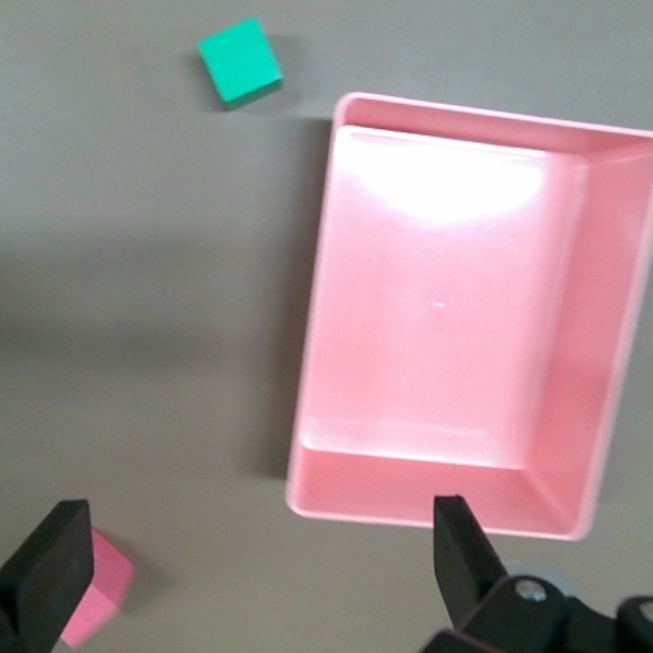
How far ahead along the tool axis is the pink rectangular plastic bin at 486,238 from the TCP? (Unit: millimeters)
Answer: Along where the gripper points, the separation between its tips and the pink rectangular plastic bin at 486,238 is 364 millimeters.
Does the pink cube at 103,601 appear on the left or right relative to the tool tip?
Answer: For alignment with the pink cube at 103,601, the direction of travel is left.
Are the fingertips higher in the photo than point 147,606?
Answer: Yes.
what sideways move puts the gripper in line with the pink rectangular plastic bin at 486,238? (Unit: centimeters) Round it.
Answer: To line the gripper up with the pink rectangular plastic bin at 486,238, it needs to move 18 centimeters to the right.
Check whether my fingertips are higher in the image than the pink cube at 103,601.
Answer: Yes.
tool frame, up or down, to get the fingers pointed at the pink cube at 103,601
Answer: In gripper coordinates, pointing straight at the pink cube at 103,601 requires the gripper to move down.
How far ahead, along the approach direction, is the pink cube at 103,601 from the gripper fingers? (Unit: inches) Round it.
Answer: The gripper's remaining advance to be level with the pink cube at 103,601 is 13 inches.
